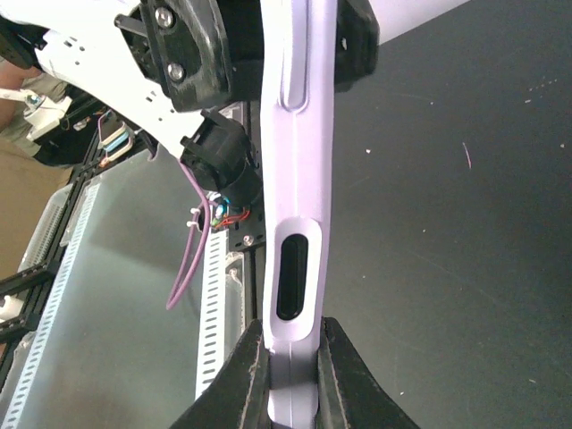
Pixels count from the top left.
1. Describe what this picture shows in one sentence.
A black gripper holds a long, pale lilac object with a slot in it above a dark surface, with robot parts and a looped cable behind it.
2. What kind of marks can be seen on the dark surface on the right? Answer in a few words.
Small pale specks and scratches
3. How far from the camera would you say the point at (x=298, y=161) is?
68 millimeters, roughly.
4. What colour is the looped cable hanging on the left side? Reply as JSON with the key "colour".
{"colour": "purple"}
